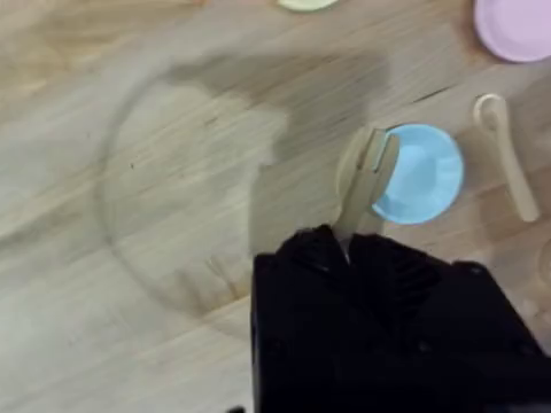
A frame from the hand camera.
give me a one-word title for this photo tableware
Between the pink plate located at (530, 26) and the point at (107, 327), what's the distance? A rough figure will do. I'd say 0.42 metres.
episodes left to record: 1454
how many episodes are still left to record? there are 1454 episodes left to record.
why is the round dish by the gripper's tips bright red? it's not red, it's light blue.
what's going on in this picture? a black gripper with pale fingers is over a wooden surface with a light blue round dish, a pink one and a cream spoon-shaped utensil around it.
